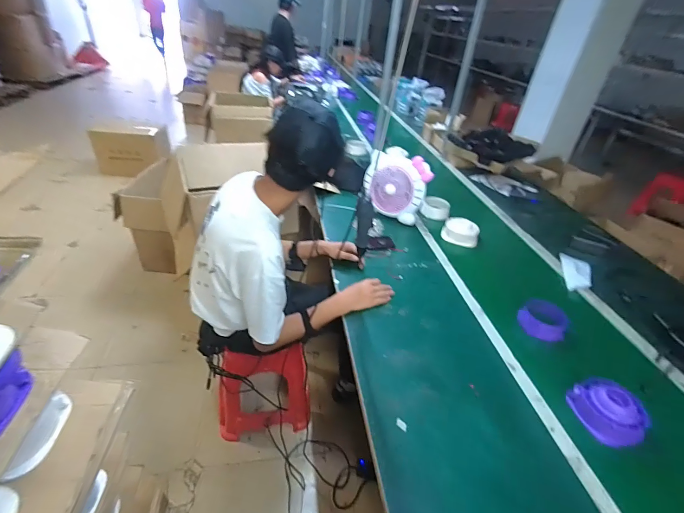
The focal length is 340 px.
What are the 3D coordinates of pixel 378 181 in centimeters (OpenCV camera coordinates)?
(16.0, -32.4, 148.2)

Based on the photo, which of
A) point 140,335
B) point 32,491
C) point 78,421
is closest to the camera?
point 32,491

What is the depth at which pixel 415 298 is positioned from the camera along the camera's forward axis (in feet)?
3.605

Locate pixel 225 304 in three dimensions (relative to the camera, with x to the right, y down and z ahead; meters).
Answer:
(-0.333, 0.137, 0.978)

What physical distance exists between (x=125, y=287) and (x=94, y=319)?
24.0 cm

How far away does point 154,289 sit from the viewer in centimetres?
208.7

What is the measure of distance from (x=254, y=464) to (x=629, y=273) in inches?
63.26

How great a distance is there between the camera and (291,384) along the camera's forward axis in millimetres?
1473

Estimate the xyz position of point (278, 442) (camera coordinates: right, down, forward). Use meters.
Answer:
(-0.257, 0.750, 1.382)

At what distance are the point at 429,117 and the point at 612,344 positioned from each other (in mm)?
2109

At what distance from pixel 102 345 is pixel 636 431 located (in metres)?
2.297

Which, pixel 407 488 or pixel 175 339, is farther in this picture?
pixel 175 339

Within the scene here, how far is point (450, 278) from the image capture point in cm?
119.4

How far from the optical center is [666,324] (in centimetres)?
101.9

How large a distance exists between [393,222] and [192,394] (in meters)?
1.211

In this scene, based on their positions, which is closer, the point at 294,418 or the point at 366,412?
the point at 366,412

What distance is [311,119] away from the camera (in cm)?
79.2

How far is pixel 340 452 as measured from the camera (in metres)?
1.429

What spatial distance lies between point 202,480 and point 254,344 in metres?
0.766

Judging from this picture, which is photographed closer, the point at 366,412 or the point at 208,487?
the point at 366,412

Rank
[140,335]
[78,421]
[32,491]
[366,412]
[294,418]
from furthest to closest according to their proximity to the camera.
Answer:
1. [140,335]
2. [294,418]
3. [366,412]
4. [78,421]
5. [32,491]

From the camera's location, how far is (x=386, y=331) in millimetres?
951

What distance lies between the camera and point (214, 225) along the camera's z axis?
92.0 centimetres
